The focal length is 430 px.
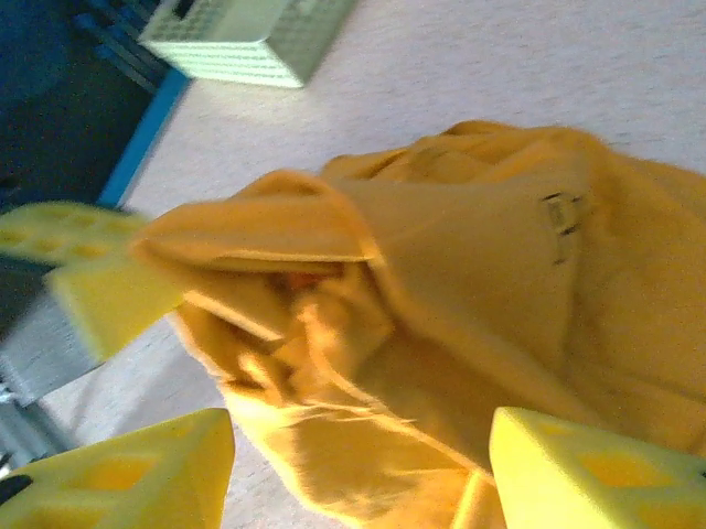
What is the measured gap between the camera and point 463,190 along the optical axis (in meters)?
0.20

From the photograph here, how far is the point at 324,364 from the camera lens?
15.6 cm

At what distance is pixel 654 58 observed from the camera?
0.32m

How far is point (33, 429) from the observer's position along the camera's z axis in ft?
1.77

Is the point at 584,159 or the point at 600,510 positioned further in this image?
the point at 584,159

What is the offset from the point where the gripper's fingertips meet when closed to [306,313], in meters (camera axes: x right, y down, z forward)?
(-0.019, -0.018, 0.068)

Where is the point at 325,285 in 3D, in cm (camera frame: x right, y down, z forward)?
(-1.1, 0.6, 16.1)

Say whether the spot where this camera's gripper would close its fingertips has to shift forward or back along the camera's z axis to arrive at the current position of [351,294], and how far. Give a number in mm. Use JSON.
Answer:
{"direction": "forward", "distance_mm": 67}

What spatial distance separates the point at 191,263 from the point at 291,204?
0.131ft

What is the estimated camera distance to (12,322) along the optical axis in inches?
5.04

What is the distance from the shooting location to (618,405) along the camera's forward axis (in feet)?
0.82

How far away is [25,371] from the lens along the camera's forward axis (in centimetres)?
13.7

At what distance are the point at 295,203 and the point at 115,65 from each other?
69.8 cm

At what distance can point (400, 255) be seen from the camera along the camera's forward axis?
0.531ft

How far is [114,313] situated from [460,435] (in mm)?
140

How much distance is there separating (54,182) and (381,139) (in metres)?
0.53

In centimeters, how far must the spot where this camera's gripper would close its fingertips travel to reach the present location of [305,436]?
10.6

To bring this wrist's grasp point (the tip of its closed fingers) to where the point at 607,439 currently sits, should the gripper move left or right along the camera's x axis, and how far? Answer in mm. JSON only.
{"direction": "right", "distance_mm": 42}

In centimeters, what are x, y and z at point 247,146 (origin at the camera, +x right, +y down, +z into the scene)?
(-13.3, -15.3, 53.4)

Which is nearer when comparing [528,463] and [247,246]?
[528,463]

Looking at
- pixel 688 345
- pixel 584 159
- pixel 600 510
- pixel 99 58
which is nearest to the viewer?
pixel 600 510

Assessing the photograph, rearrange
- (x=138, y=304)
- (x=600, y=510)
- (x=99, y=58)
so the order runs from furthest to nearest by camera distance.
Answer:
1. (x=99, y=58)
2. (x=138, y=304)
3. (x=600, y=510)

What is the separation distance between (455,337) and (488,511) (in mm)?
114

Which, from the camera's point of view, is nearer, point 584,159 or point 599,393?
point 599,393

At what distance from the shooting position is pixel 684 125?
296mm

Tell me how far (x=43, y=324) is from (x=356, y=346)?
9.9 centimetres

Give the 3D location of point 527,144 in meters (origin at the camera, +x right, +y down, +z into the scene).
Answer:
(0.126, -0.091, 0.314)
